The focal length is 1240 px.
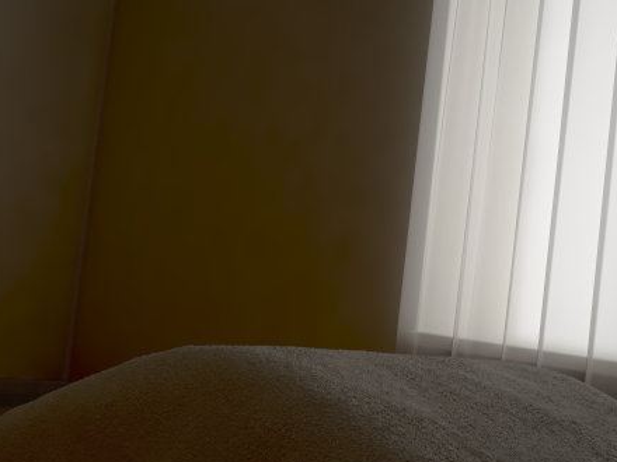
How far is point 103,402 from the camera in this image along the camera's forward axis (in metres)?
1.38

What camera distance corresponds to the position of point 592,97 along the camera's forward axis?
3.15 m

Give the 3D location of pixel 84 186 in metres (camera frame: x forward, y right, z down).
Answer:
(4.76, -0.87, -0.17)

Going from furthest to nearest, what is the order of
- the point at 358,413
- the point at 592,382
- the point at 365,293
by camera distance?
the point at 365,293, the point at 592,382, the point at 358,413

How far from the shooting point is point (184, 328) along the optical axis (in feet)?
14.1

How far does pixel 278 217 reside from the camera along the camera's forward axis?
4.02 m

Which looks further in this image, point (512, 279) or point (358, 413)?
point (512, 279)

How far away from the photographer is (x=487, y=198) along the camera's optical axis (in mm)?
3305

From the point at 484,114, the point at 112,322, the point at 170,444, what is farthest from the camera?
the point at 112,322

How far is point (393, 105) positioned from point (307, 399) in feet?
8.50

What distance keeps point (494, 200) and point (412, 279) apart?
35cm

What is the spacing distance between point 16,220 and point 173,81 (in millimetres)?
781

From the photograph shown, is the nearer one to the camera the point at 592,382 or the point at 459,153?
the point at 592,382

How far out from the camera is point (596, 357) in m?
3.04

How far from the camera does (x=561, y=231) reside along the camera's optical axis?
3.15 meters

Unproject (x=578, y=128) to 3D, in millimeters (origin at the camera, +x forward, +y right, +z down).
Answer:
(3157, 679, -262)

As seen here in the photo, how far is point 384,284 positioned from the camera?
3674 millimetres

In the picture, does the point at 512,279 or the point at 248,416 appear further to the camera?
the point at 512,279

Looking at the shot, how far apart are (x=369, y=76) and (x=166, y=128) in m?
0.98

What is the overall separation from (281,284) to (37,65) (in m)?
1.36

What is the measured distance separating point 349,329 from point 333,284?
155mm

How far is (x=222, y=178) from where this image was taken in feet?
13.9

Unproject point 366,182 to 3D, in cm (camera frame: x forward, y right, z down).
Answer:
(377, 17, -15)
